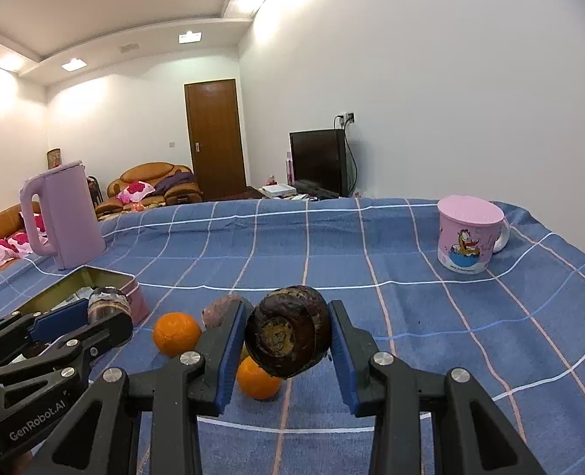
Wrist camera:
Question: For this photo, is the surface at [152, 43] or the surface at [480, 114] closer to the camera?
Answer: The surface at [480, 114].

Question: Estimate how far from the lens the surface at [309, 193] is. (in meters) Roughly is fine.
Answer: 2.1 metres.

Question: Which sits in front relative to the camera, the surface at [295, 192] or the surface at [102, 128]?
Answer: The surface at [295, 192].

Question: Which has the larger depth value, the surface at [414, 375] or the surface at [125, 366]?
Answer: The surface at [125, 366].

